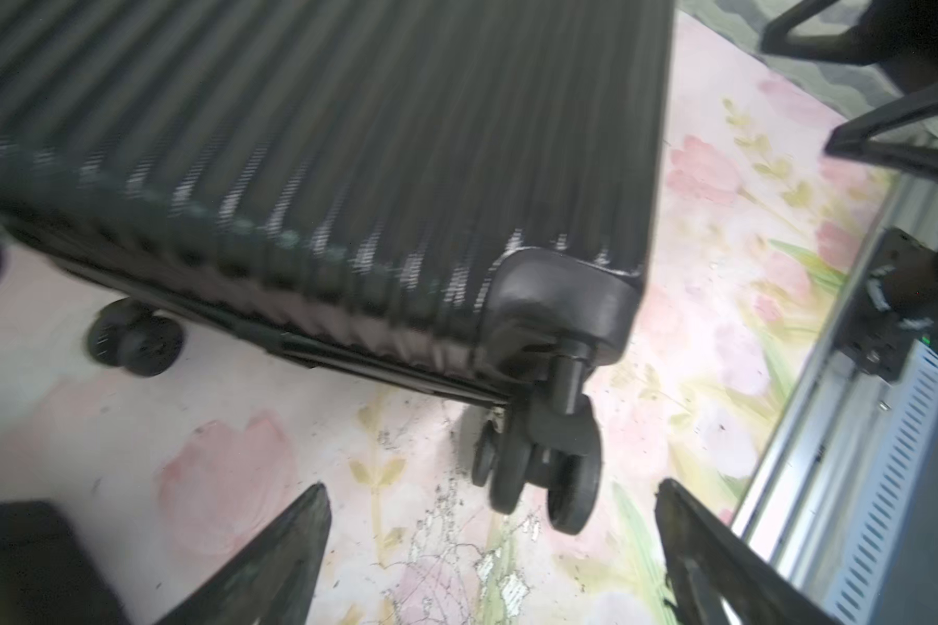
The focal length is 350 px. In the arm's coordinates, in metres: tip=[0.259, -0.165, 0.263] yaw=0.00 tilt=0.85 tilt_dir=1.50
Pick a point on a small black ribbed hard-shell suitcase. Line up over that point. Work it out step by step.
Small black ribbed hard-shell suitcase: pixel (362, 180)
Spot straight below the gripper: (484, 484)
Gap right in the image: about -0.055 m
Gap up in the image: about 0.114 m
Image right, in the arm's axes = (cos(yaw), sin(yaw)) = (cos(0.00), sin(0.00)) = (1.000, 0.000)
Image up, in the arm's axes = (-sin(yaw), cos(yaw)) = (0.000, 1.000)
Move = gap right * image right + gap up * image up = -0.055 * (1.000, 0.000) + 0.114 * (0.000, 1.000) = (-0.055, 0.114) m
Target = tip + move = (0.259, -0.165) + (-0.055, 0.114) = (0.204, -0.051) m
Length of the move = sqrt((-0.055)^2 + 0.114^2) = 0.127 m
Lined up before moving (within 0.02 m)? 0.127 >= 0.02, so no
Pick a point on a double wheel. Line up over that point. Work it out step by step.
Double wheel: pixel (133, 339)
Spot straight below the gripper: (484, 484)
Gap right in the image: about -0.301 m
Gap up in the image: about 0.100 m
Image right, in the arm's axes = (cos(yaw), sin(yaw)) = (cos(0.00), sin(0.00)) = (1.000, 0.000)
Image up, in the arm's axes = (-sin(yaw), cos(yaw)) = (0.000, 1.000)
Move = gap right * image right + gap up * image up = -0.301 * (1.000, 0.000) + 0.100 * (0.000, 1.000) = (-0.301, 0.100) m
Target = tip + move = (0.259, -0.165) + (-0.301, 0.100) = (-0.042, -0.065) m
Length of the move = sqrt((-0.301)^2 + 0.100^2) = 0.317 m
Lined up before moving (within 0.02 m)? 0.317 >= 0.02, so no
